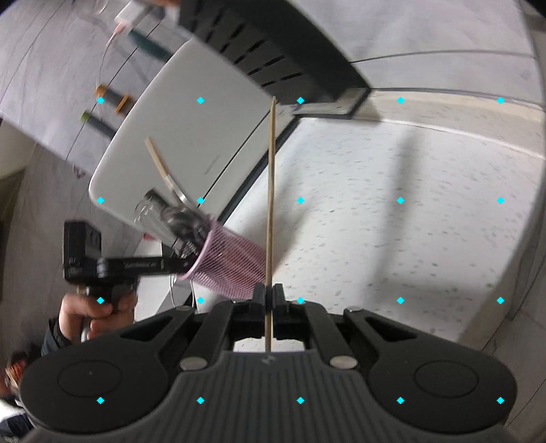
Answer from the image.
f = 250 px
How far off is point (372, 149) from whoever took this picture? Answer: 0.28 m.
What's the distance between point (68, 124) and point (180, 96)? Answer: 0.32 m.
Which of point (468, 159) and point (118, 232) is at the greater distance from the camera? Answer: Point (118, 232).
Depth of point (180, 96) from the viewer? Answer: 0.38 m.
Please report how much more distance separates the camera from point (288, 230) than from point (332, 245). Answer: 0.07 m.
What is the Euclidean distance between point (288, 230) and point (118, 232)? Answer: 1.01 m.
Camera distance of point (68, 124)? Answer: 0.42 m.
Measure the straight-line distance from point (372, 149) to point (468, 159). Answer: 0.13 m.
